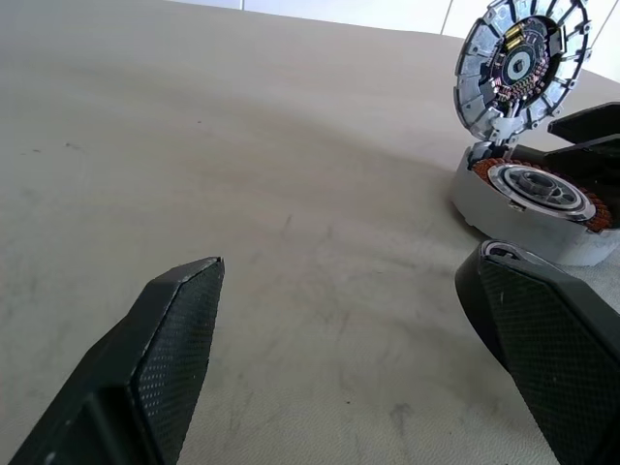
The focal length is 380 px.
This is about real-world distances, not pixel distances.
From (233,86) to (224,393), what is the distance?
286mm

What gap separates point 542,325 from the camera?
0.076m

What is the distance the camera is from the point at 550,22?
208 mm

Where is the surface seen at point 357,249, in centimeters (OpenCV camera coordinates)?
(2.4, 0.6, 18.5)

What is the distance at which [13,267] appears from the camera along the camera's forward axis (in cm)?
14.3

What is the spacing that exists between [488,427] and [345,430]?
4.8 centimetres

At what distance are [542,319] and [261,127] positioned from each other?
23.7 cm

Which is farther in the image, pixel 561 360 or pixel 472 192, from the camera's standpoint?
pixel 472 192

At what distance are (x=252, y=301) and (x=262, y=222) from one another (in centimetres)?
5.1

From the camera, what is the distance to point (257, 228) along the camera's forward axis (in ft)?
0.607

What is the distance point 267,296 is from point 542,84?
0.211 m

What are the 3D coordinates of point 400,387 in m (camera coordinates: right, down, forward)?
(0.031, 0.052, 0.130)

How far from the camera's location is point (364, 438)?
4.51 inches

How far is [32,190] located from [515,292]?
0.679ft

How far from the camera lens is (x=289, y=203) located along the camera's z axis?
205 millimetres

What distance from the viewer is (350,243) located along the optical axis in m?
0.187

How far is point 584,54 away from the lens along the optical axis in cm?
22.0

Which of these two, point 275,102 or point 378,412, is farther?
point 275,102

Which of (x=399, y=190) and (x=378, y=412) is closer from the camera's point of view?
(x=378, y=412)

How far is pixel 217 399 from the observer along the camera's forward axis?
0.382 ft

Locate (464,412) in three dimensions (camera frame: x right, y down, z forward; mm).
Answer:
(52, 59, 126)

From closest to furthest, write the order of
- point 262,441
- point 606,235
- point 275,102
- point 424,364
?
point 262,441
point 424,364
point 606,235
point 275,102

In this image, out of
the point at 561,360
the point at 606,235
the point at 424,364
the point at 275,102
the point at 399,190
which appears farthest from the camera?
the point at 275,102
